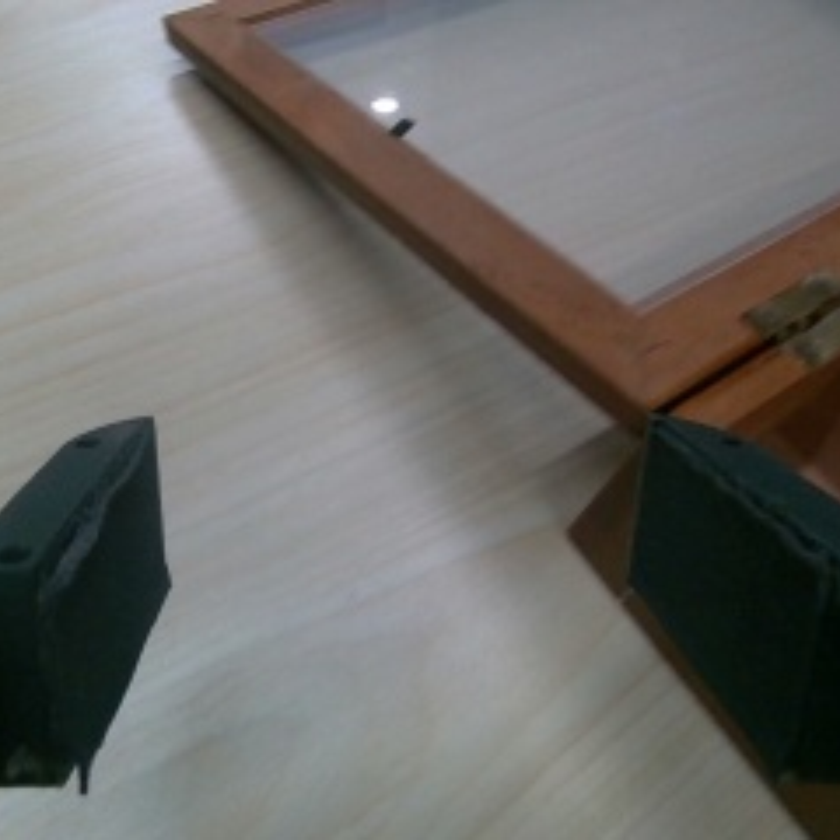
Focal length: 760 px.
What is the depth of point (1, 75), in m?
0.238
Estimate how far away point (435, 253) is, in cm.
16.6
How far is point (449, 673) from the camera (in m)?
0.152
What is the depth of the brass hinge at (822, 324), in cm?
14.8
